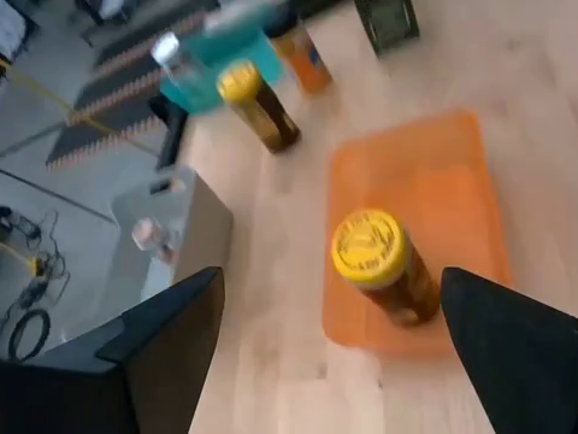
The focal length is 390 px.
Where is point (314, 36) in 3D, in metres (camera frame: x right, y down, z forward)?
(0.039, -0.270, 0.585)

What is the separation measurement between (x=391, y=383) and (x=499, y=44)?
14.23 inches

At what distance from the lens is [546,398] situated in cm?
6.8

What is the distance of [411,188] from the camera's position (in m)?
0.37

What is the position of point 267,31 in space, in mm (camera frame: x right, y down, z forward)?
(-24, -214, 452)

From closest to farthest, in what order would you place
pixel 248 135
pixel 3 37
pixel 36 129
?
pixel 248 135 → pixel 36 129 → pixel 3 37

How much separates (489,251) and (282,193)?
0.760 feet

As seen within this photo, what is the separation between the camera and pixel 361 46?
0.52 meters

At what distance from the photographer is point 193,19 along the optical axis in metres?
3.04

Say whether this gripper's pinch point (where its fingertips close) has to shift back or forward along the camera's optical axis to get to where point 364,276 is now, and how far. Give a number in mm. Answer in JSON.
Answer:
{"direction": "forward", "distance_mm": 121}

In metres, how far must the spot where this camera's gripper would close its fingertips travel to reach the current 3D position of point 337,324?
0.19

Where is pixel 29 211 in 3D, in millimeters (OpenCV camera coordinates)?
(-1841, -38, 2791)

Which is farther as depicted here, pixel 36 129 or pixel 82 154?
pixel 36 129

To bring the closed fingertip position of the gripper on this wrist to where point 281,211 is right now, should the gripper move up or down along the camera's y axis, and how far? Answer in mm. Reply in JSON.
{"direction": "up", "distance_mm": 26}

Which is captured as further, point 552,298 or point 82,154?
point 82,154

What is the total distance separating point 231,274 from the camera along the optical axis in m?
0.43

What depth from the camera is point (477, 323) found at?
0.09 meters

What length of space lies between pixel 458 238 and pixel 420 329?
0.08 metres

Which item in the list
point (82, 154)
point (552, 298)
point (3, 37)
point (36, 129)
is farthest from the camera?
point (3, 37)

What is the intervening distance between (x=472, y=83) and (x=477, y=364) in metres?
0.38

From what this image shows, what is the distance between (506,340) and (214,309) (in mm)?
66

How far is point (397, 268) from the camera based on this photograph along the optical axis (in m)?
0.23

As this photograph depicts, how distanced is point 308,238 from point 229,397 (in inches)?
6.68

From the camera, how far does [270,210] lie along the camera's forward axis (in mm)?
453

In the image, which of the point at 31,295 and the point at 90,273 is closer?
the point at 90,273

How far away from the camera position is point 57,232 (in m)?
2.45

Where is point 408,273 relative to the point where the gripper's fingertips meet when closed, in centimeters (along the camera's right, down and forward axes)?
(6.2, 1.5, 13.4)
